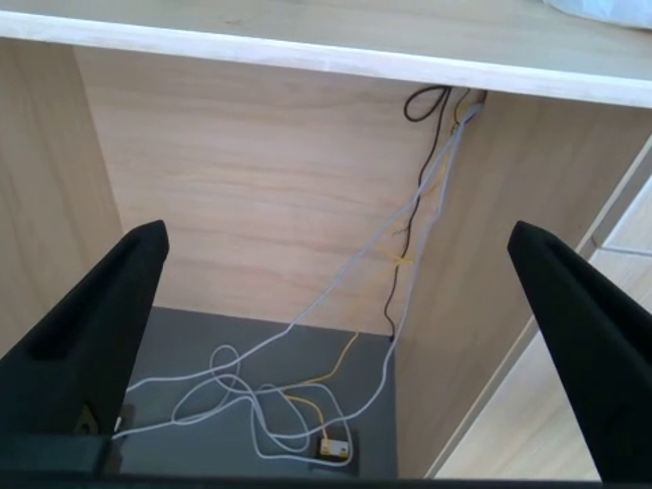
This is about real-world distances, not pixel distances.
Q: Say how far point 332,99 is from point 539,372.
A: 584 millimeters.
Q: Please determine how far apart point 204,387 and point 492,378 are.
A: 793 millimeters.
Q: For this image, determine the depth of point 378,302.
A: 1245 millimeters.
Q: Guess how far point 463,220 is from the lens.
A: 820 millimeters.
Q: Depth estimate for point 492,378, please.
A: 614 millimeters.
Q: By how much does the camera's distance to point 204,387 exceed its distance to point 539,372?
A: 612 millimeters.
